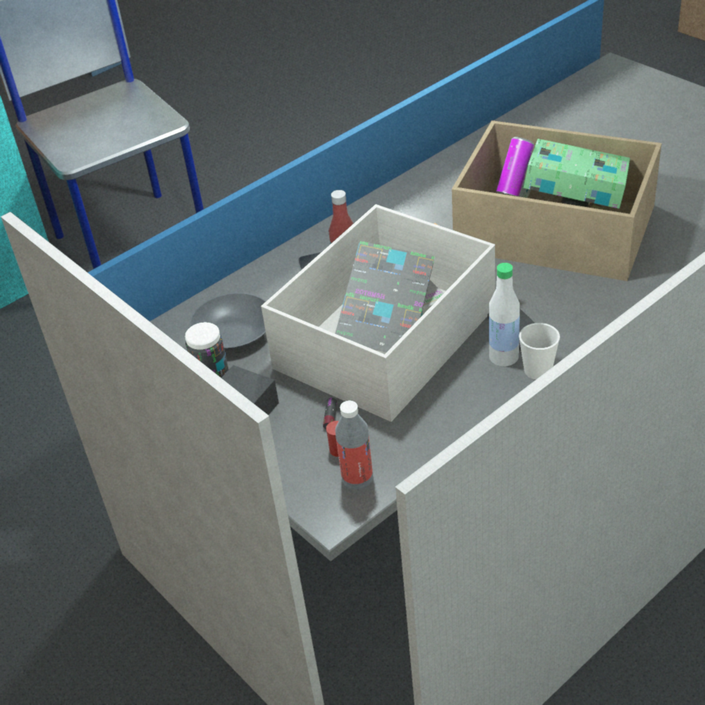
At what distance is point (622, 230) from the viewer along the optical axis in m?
2.345

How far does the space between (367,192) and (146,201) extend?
1381 mm

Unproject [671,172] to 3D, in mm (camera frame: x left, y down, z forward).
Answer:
(-784, -442, 2722)

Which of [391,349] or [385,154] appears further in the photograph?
[385,154]

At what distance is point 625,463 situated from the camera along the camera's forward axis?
2.075 m

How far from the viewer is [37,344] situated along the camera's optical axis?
134.75 inches

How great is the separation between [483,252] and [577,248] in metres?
0.247

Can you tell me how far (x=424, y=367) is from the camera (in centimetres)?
220.8

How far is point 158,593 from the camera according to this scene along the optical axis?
8.810 ft

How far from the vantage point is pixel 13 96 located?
11.377 feet

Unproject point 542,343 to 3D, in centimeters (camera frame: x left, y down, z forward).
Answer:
(-38.3, -1.8, 223.1)

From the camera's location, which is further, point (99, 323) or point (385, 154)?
point (385, 154)

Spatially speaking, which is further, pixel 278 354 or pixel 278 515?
pixel 278 354

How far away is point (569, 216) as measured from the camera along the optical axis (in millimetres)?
2374

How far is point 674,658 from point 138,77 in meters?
3.308

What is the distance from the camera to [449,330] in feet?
7.368

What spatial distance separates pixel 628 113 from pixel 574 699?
4.951 feet
